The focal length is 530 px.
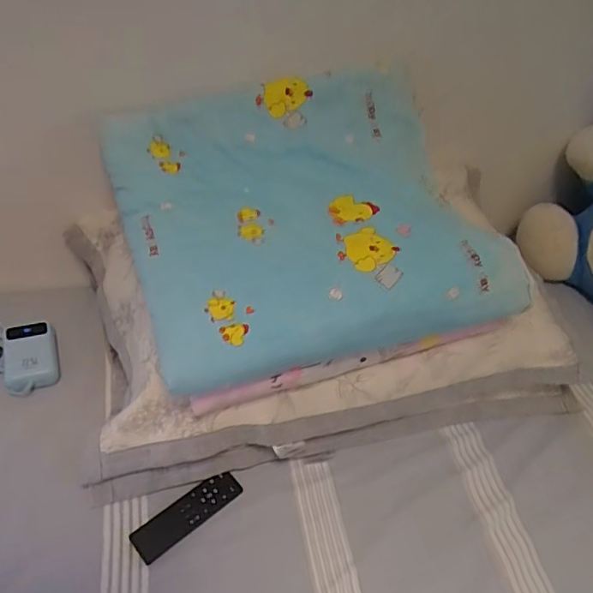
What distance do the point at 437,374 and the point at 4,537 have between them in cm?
56.6

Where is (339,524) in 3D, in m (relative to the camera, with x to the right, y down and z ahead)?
(0.054, 0.282, 0.660)

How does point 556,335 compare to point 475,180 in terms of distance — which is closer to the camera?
point 556,335

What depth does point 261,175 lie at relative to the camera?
2.256 feet

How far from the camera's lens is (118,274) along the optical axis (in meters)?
0.739

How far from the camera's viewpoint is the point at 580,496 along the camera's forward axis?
707mm

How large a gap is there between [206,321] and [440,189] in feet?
1.288

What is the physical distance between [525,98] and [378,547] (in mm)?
658

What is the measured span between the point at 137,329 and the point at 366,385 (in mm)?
301

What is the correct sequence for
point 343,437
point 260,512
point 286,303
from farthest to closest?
point 343,437, point 260,512, point 286,303

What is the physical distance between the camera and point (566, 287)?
0.967 m

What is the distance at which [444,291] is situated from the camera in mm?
608

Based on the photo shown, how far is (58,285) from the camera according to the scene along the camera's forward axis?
0.854 metres

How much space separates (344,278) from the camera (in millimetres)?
599

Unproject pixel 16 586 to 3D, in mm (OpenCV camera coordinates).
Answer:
(-308, 319, 587)

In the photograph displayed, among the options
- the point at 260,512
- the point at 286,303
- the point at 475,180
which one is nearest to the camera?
the point at 286,303

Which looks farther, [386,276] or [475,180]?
[475,180]

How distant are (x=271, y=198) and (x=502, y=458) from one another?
479 millimetres

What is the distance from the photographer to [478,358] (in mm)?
717

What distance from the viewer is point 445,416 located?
783 millimetres

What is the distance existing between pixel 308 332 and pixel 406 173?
0.975ft

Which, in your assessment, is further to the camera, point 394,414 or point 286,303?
point 394,414

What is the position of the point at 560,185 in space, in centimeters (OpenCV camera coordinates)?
(47.3, -19.9, 95.7)
